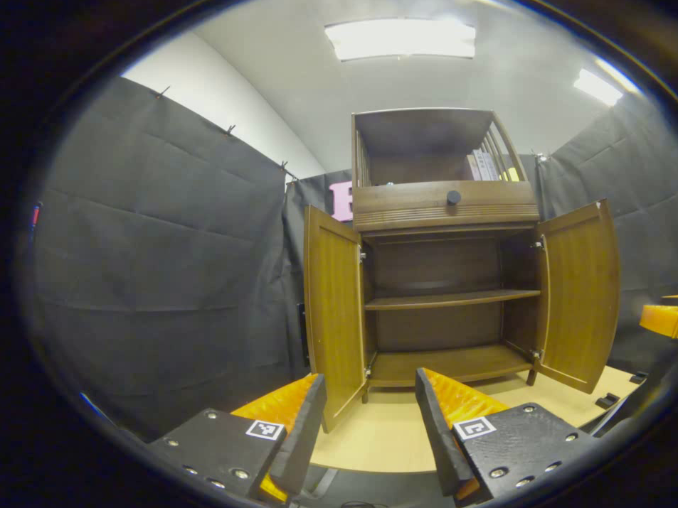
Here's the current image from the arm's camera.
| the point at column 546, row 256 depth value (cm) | 45.7 |
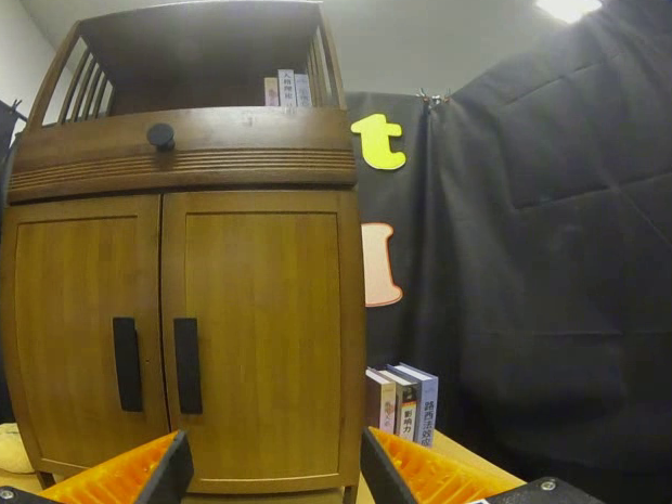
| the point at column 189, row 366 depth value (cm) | 39.4 |
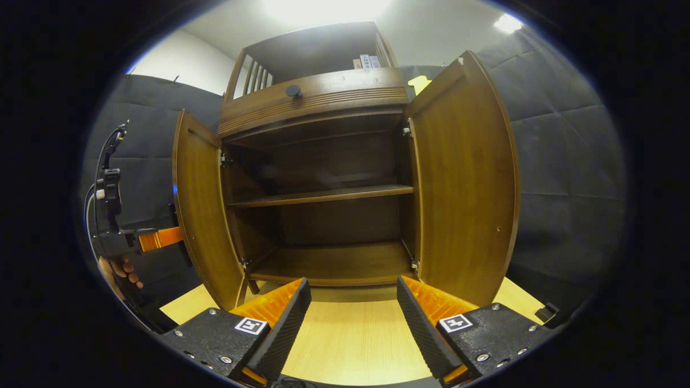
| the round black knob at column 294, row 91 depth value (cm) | 37.6 |
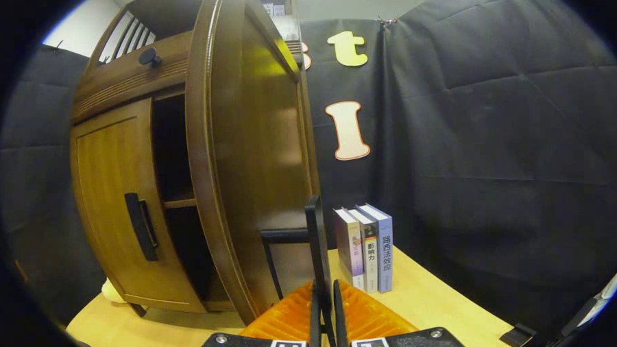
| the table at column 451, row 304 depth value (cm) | 33.2 |
